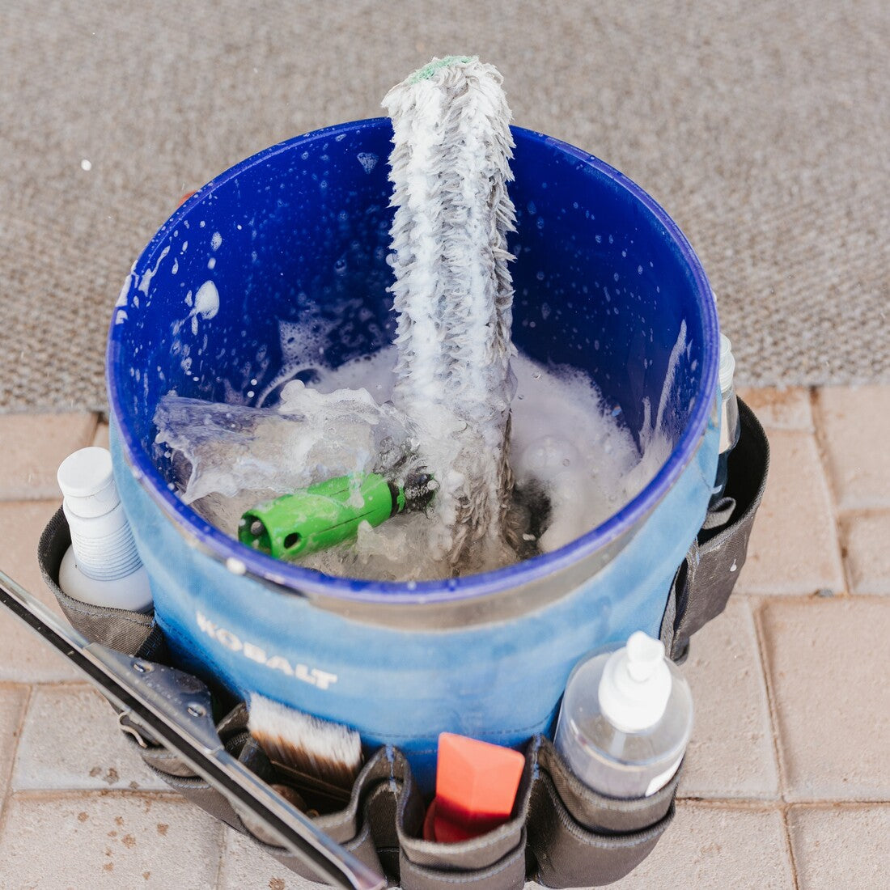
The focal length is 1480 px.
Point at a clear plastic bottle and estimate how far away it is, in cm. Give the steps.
Location: (726, 416)
Opposite edges: (713, 505), (729, 339)
Apparent size = √((729 − 713)² + (505 − 339)²) = 167 px
Physical size ≈ 8.5 cm
Distance from the camera = focal length × physical size ÷ apparent size = 1480 × 8.5 ÷ 167 = 75.3 cm
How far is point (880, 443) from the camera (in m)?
0.929
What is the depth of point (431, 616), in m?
0.585
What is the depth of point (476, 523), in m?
0.752
